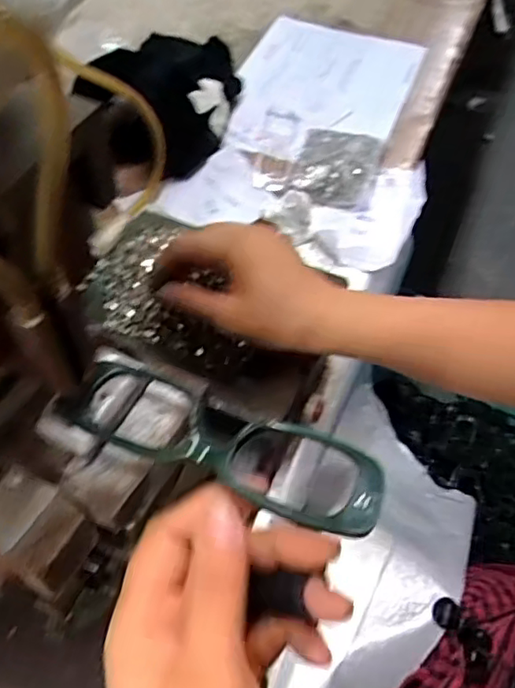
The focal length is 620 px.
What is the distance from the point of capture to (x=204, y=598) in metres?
0.221

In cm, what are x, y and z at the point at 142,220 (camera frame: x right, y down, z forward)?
(-10.8, -11.7, 57.7)

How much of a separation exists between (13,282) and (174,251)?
21.4cm

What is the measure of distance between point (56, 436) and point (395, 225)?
0.513 m

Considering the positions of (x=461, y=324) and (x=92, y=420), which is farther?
(x=461, y=324)

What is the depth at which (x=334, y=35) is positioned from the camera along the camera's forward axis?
73.42 inches

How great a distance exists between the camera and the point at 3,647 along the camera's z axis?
1.239 feet

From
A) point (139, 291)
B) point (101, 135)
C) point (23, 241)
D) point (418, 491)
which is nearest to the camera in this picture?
point (23, 241)

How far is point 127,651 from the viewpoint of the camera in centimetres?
22.3

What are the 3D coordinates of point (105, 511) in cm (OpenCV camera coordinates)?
(-6.6, 7.3, 27.2)

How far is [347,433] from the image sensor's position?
0.818 meters

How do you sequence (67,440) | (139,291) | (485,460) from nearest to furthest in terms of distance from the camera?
(67,440) < (139,291) < (485,460)

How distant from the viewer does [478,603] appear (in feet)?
1.800

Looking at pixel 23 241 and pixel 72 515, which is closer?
pixel 23 241

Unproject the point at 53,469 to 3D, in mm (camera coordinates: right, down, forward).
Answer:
(-91, 56, 275)

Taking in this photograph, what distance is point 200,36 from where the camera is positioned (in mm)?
2077

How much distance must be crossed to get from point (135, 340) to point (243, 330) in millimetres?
120

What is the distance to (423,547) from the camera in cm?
61.7

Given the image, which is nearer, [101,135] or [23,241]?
[23,241]

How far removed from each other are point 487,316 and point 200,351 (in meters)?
0.208

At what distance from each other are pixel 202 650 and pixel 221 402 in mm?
231

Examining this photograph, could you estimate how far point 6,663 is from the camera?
0.375 metres

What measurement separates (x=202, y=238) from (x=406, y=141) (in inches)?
22.63
